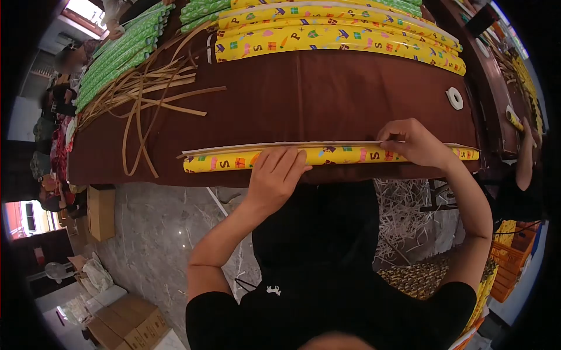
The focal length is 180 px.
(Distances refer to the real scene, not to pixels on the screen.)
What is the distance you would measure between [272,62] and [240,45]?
3.08 inches

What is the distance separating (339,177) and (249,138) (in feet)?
0.590

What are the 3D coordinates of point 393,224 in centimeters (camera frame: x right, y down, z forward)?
(74.2, 32.2, 97.0)

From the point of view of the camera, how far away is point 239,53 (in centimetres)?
30.3

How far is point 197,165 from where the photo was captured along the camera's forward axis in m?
0.313

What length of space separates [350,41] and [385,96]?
5.46 inches

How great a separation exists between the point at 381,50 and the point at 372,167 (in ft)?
0.877

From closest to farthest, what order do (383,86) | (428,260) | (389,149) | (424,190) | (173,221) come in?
(389,149) < (383,86) < (428,260) < (424,190) < (173,221)

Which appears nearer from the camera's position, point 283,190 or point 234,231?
point 283,190

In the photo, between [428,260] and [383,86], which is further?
[428,260]

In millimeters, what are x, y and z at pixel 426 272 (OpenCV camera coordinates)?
(635, 421, 492)

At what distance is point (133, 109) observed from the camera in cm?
34.0

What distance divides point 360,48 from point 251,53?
0.235 meters

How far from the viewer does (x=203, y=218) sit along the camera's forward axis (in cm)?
118.2

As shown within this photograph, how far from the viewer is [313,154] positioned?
0.947 feet

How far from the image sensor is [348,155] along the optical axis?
283 millimetres

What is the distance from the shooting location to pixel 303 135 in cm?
31.7

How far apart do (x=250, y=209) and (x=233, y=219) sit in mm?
44

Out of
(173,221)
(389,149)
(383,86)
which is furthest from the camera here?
(173,221)

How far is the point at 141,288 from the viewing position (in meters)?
1.328

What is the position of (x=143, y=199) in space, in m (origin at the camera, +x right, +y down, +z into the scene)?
(-1.213, 0.213, 1.241)

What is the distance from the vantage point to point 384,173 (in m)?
0.308
